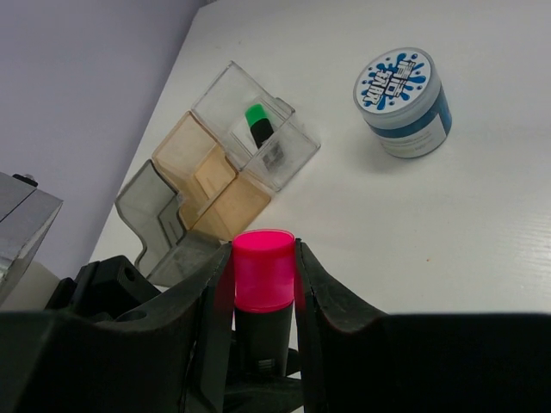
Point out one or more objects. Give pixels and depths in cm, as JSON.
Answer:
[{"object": "green-capped marker", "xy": [256, 119], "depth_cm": 42.0}, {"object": "containers", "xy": [185, 155], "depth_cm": 46.6}]

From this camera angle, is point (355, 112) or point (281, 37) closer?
point (355, 112)

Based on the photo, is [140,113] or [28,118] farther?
[140,113]

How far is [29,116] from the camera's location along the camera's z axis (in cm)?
50.6

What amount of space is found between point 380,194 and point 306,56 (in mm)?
235

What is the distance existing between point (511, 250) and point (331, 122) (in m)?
0.214

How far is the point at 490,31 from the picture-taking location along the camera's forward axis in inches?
12.04

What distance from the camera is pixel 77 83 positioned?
0.551 metres

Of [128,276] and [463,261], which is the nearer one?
[128,276]

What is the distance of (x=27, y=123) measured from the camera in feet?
1.656

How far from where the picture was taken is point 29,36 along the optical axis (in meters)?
0.497

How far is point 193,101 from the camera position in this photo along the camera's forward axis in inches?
22.39

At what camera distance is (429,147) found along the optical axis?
29.0 centimetres

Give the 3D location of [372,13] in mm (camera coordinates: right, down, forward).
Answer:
(113, -233, 400)

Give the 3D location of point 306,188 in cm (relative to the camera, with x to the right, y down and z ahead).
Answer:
(3.1, -2.2, 36.3)

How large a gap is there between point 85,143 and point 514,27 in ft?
1.971

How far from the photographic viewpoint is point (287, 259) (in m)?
0.137

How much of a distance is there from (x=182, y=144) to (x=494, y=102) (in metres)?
0.353
